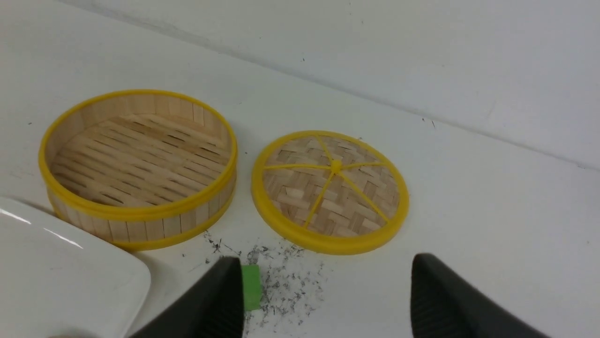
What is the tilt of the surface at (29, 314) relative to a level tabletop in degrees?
1
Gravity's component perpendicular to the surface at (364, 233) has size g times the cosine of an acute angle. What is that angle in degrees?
11
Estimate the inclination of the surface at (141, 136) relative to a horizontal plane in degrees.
3
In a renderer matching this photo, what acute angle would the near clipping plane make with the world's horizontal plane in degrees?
47
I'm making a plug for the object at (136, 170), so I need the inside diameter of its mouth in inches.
8
